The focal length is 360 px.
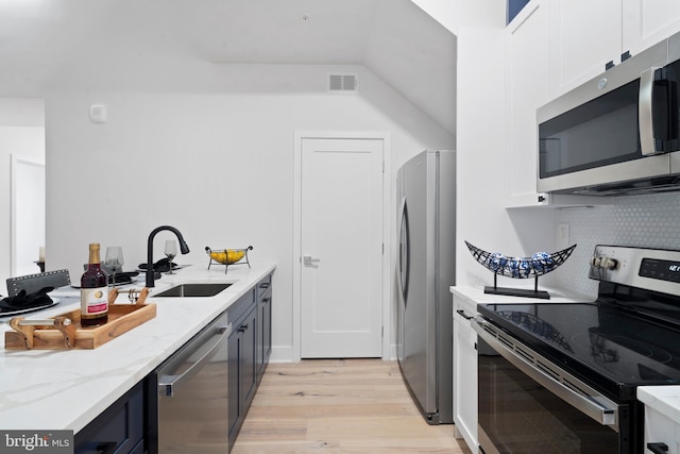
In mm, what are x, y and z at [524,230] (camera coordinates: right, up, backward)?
(1111, -19, -2170)

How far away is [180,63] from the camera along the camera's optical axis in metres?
3.28

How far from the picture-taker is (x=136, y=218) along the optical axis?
3.31 metres

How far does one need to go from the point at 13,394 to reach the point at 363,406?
211 centimetres

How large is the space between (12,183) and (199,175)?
3.22m

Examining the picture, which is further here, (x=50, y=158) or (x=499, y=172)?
(x=50, y=158)

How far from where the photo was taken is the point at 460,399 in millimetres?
2002

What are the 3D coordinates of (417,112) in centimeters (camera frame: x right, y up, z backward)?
(72, 107, -336)

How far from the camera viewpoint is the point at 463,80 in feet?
7.14

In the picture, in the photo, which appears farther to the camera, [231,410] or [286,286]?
[286,286]

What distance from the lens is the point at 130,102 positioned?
3.30 metres

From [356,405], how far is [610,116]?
2.19 m

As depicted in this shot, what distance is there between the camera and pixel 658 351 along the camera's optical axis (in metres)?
1.05

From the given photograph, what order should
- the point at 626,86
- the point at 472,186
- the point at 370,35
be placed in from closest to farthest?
the point at 626,86, the point at 472,186, the point at 370,35

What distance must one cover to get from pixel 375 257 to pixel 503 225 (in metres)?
1.37

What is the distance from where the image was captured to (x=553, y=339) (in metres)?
1.15

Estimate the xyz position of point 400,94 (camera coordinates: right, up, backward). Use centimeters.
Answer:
(56, 123, -334)

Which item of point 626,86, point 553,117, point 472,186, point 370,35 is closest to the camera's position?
point 626,86

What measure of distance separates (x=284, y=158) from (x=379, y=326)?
5.86 ft

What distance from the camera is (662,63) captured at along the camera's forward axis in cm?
104

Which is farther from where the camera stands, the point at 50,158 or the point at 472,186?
the point at 50,158

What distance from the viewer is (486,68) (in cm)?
217

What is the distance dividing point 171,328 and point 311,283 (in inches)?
84.4
